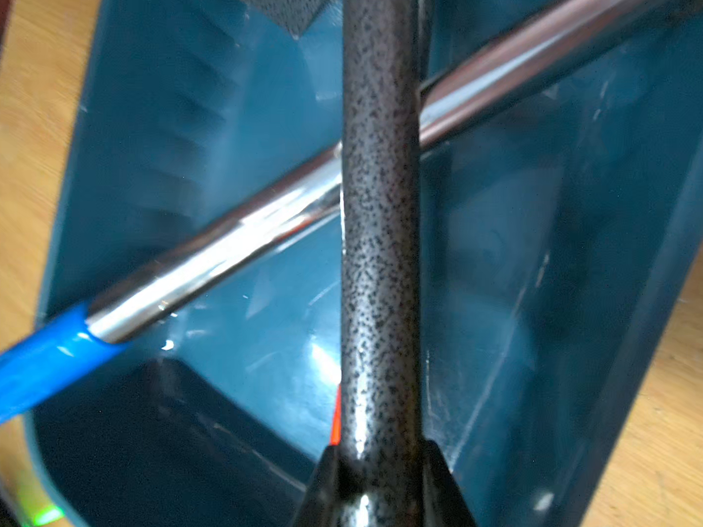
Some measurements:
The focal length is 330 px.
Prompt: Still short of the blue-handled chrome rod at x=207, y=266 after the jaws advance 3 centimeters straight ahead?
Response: yes

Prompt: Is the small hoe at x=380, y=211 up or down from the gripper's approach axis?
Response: up

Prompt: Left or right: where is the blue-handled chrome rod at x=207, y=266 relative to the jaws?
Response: left

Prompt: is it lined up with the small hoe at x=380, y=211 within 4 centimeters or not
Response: no

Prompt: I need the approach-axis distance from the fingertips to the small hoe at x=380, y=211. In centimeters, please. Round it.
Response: approx. 2 centimeters

